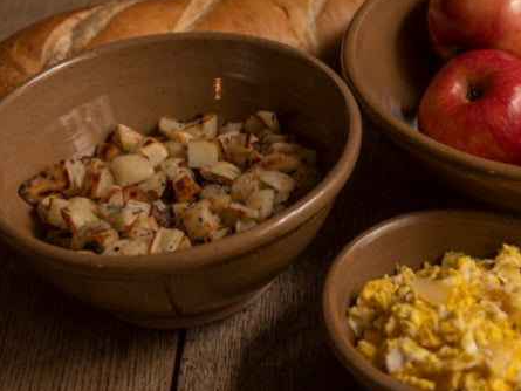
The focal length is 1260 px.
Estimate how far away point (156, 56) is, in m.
0.67
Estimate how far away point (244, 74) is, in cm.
66.9
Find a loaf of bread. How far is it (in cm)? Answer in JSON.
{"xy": [247, 2], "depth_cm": 75.6}
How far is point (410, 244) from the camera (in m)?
0.59
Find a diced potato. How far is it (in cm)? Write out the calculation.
Pixel: (170, 185)
Edges: (36, 211), (314, 156)
Apparent span = sqrt((314 - 36)^2 + (211 - 156)^2) = 283 px
Physical span: about 13.8 cm
Depth = focal length * physical span / apparent span = 1260 * 13.8 / 283 = 61.4 cm
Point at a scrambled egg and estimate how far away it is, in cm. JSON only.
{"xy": [465, 324], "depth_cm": 53.7}
